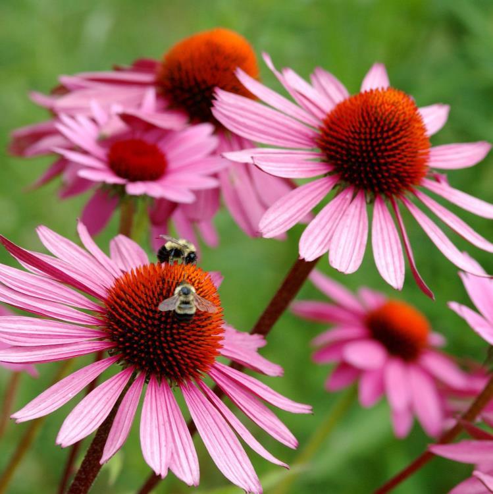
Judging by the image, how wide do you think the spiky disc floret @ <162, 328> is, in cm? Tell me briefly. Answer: Edge to edge, the spiky disc floret @ <162, 328> spans 3.5 cm.
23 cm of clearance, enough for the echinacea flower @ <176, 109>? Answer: yes
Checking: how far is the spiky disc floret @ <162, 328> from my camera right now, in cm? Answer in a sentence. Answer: The estimated depth of the spiky disc floret @ <162, 328> from the camera is 30.8 cm.
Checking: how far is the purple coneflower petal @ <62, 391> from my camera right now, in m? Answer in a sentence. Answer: From the lens, the purple coneflower petal @ <62, 391> is about 0.282 m away.
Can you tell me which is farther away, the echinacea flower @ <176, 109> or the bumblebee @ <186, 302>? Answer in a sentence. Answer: Measured from the camera, the farther of the echinacea flower @ <176, 109> and the bumblebee @ <186, 302> is the echinacea flower.
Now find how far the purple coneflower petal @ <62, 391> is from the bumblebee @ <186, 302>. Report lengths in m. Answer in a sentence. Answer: The estimated distance from the purple coneflower petal @ <62, 391> to the bumblebee @ <186, 302> is 0.041 m.
